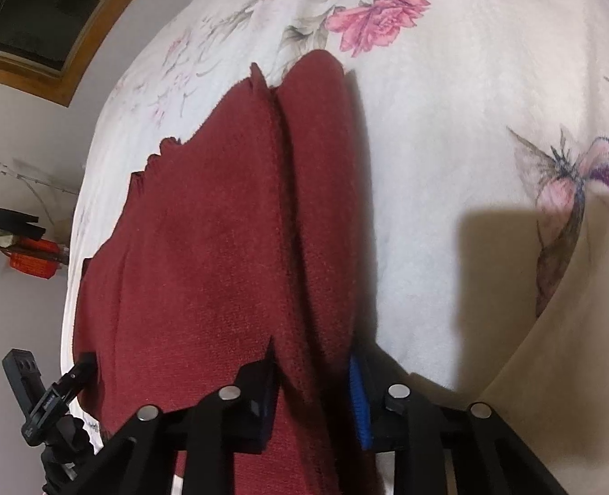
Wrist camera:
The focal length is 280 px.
(1) camera to the point at (159, 315) distance pls
(A) 89 millimetres
(B) 169 millimetres
Solution: (B)
(2) What's the depth to the point at (188, 395)?
(A) 140 millimetres
(B) 42 millimetres
(C) 77 millimetres
Solution: (A)
(3) Which one's nearer, the point at (484, 412) or the point at (311, 474)?
(A) the point at (311, 474)
(B) the point at (484, 412)
Solution: (B)
(4) please estimate depth for the point at (97, 135)
(A) 1764 millimetres
(B) 815 millimetres
(C) 1199 millimetres
(D) 2594 millimetres
Solution: (B)
(5) please estimate depth for the point at (249, 409)
(A) 236 millimetres
(B) 37 millimetres
(C) 128 millimetres
(D) 69 millimetres
Solution: (D)
(6) Looking at this photo, what's the depth of the point at (406, 321)?
(A) 92 millimetres
(B) 160 millimetres
Solution: (A)
